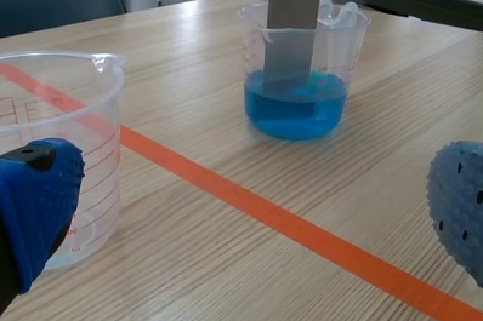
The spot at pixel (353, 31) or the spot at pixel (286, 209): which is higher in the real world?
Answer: spot at pixel (353, 31)
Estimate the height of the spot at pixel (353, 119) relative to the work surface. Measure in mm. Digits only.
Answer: 0
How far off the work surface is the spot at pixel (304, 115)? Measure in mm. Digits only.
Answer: 23
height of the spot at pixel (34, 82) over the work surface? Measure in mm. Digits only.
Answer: 73
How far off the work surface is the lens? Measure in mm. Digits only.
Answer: 164
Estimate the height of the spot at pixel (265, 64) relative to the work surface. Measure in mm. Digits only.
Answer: 59
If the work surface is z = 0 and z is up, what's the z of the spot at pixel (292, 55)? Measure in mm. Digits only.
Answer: 69
